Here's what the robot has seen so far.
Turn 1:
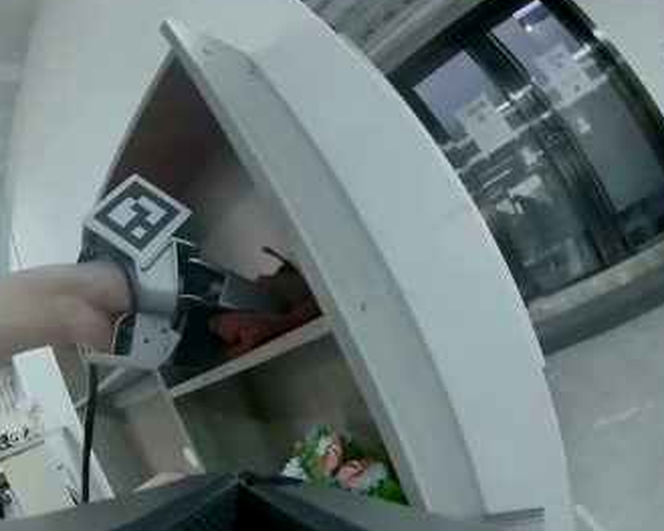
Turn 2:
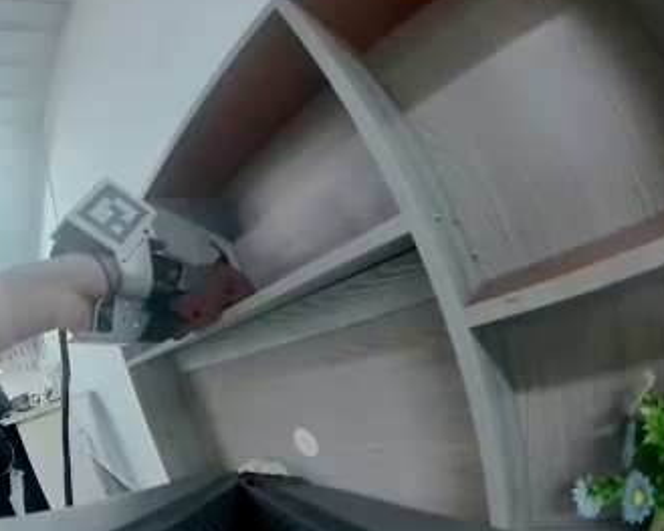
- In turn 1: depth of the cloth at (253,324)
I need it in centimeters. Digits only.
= 25.8
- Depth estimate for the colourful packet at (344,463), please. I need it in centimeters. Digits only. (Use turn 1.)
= 24.0
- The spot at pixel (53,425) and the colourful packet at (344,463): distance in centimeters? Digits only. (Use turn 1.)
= 266.2
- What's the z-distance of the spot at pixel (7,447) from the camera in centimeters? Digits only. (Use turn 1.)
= 82.0
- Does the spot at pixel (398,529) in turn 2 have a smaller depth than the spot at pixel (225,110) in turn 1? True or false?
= True
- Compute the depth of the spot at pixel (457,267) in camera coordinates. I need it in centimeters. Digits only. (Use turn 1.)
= 29.0
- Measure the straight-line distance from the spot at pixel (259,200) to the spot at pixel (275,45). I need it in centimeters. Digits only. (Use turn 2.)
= 21.9
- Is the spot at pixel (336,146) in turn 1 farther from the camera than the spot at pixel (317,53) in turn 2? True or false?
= True
